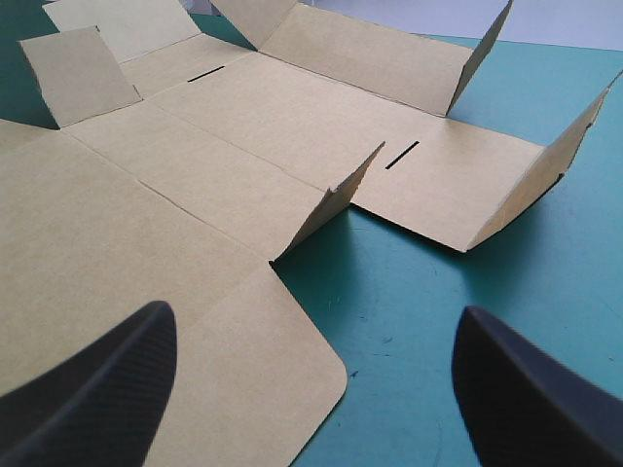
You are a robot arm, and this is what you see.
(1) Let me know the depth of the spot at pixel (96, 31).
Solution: 0.509 m.
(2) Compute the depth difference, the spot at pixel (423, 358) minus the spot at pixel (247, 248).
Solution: Approximately -0.065 m.
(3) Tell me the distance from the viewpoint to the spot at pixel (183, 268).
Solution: Close to 0.348 m.
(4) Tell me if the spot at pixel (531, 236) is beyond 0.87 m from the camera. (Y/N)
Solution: N
